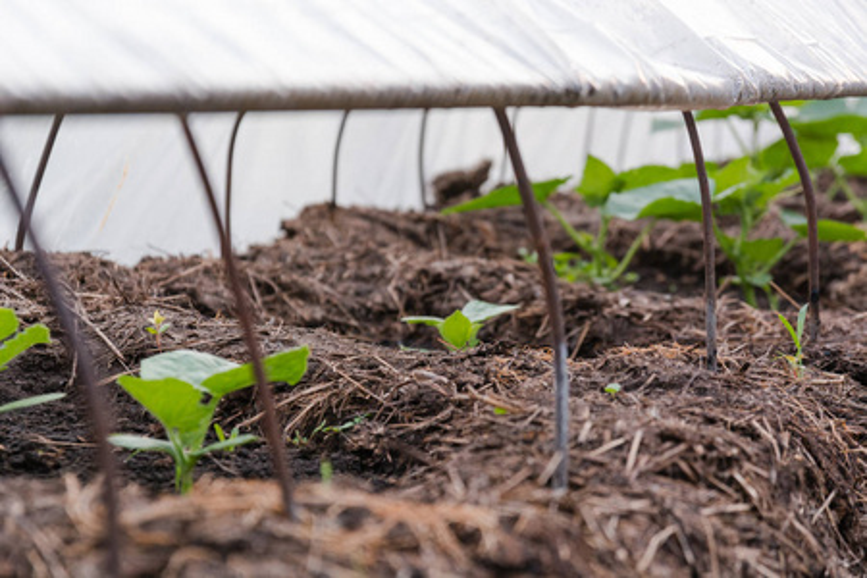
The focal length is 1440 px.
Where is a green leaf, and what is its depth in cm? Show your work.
Location: (507, 197)
Edge pixels: (442, 212), (567, 180)
Size in the image = √((567 - 442)² + (212 - 180)²) = 129 px
Physical size ≈ 11.5 cm
Distance = focal length × physical size / size in the image = 1440 × 11.5 / 129 = 128.4 cm
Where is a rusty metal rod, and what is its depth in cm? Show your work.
Location: (247, 330)
Edge pixels: (182, 114), (293, 515)
Size in the image = √((293 - 182)² + (515 - 114)²) = 416 px
Physical size ≈ 20.1 cm
Distance = focal length × physical size / size in the image = 1440 × 20.1 / 416 = 69.6 cm
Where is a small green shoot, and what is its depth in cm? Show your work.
Location: (197, 401)
Edge pixels: (114, 444), (307, 347)
Size in the image = √((307 - 114)² + (444 - 347)²) = 216 px
Physical size ≈ 11.6 cm
Distance = focal length × physical size / size in the image = 1440 × 11.6 / 216 = 77.3 cm
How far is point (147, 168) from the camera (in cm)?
149.5
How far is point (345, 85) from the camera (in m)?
0.66
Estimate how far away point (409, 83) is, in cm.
67.3
